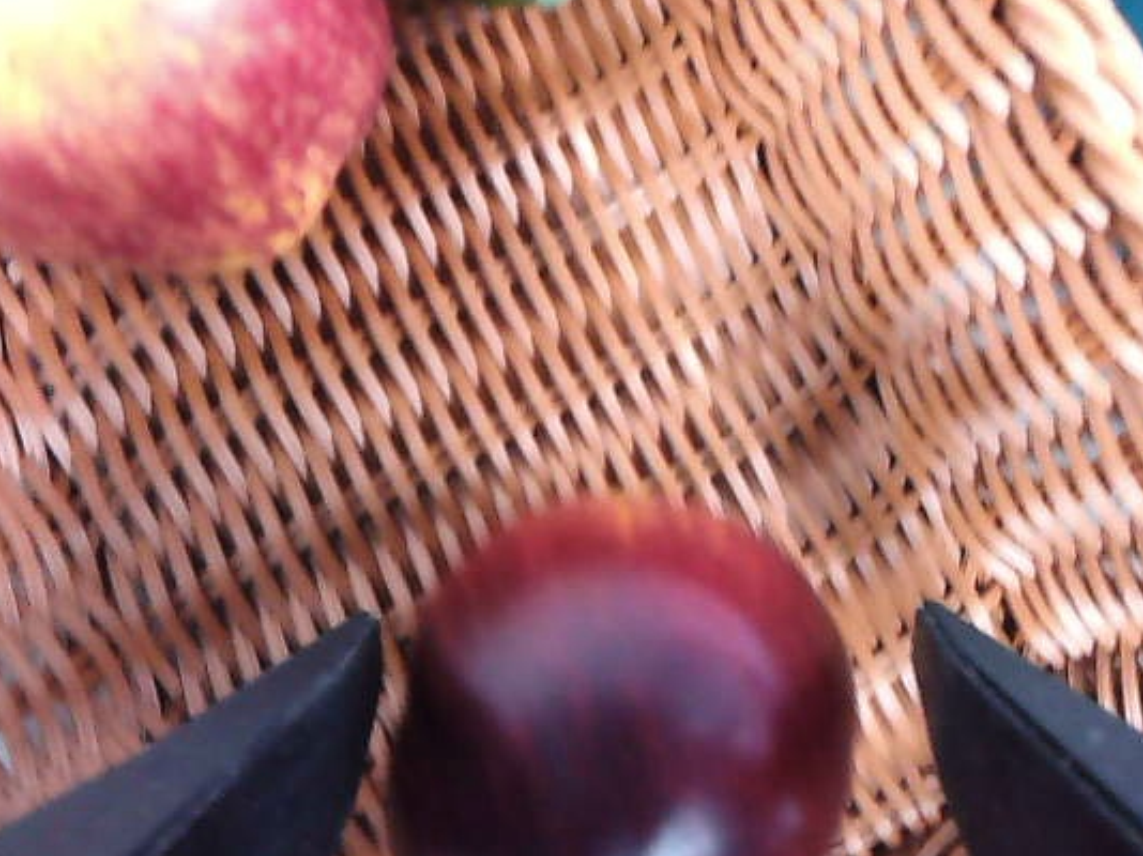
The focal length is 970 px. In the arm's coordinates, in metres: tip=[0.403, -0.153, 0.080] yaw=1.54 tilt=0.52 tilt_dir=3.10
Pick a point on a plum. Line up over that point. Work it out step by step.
Plum: pixel (619, 713)
Where the gripper would land: (659, 634)
Offset right in the image: about -0.004 m
Offset up in the image: about -0.007 m
Image right, in the arm's axes = (cos(yaw), sin(yaw)) = (cos(1.54), sin(1.54)) = (0.031, 1.000)
Image up, in the arm's axes = (-sin(yaw), cos(yaw)) = (-1.000, 0.031)
Move = offset right * image right + offset up * image up = -0.004 * (0.031, 1.000) + (-0.007) * (-1.000, 0.031) = (0.007, -0.004) m
Target = tip + move = (0.403, -0.153) + (0.007, -0.004) = (0.410, -0.157) m
Distance to move = sqrt(0.007^2 + (-0.004)^2) = 0.008 m
Lined up to begin with (within 0.02 m)? 0.008 < 0.02, so yes
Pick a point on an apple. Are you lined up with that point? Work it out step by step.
Apple: pixel (155, 69)
Where the gripper would land: (659, 634)
Offset right in the image: about -0.055 m
Offset up in the image: about 0.063 m
Image right, in the arm's axes = (cos(yaw), sin(yaw)) = (cos(1.54), sin(1.54)) = (0.031, 1.000)
Image up, in the arm's axes = (-sin(yaw), cos(yaw)) = (-1.000, 0.031)
Move = offset right * image right + offset up * image up = -0.055 * (0.031, 1.000) + 0.063 * (-1.000, 0.031) = (-0.065, -0.053) m
Target = tip + move = (0.403, -0.153) + (-0.065, -0.053) = (0.338, -0.206) m
Distance to move = sqrt((-0.065)^2 + (-0.053)^2) = 0.084 m
Lined up (within 0.02 m)? 0.084 >= 0.02, so no
